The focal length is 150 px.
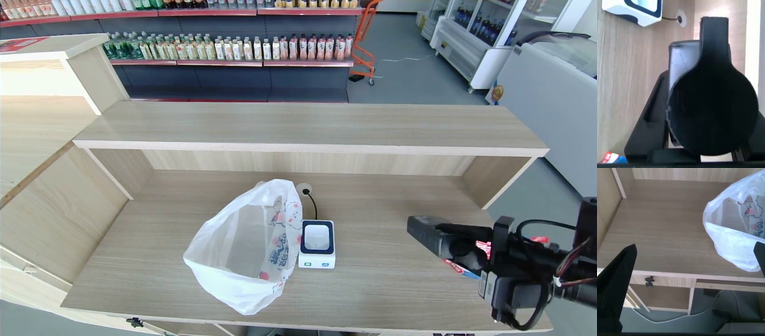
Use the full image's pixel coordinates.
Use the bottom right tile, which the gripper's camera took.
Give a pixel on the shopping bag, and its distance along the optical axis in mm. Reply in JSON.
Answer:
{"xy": [750, 228], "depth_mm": 543}

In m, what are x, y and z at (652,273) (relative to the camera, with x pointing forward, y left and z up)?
(0.457, 0.083, -0.065)

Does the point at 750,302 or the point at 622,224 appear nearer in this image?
the point at 622,224

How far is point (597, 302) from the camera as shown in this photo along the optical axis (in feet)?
0.253

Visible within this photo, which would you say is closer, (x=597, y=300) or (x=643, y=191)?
(x=597, y=300)

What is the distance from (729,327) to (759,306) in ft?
0.875

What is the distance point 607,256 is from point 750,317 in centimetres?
100.2

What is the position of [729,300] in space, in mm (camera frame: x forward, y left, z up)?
(1105, -349, -352)

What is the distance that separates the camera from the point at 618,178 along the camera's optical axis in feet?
1.872

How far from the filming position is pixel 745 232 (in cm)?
53.6

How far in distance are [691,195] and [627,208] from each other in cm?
26.5

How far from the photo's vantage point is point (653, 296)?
1.002 metres

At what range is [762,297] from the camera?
1.052m

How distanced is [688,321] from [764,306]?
0.514 meters

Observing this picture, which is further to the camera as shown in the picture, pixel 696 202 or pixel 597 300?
pixel 696 202

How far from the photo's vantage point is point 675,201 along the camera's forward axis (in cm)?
63.6

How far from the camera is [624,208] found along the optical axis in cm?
60.7

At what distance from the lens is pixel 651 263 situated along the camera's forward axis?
46.7 centimetres
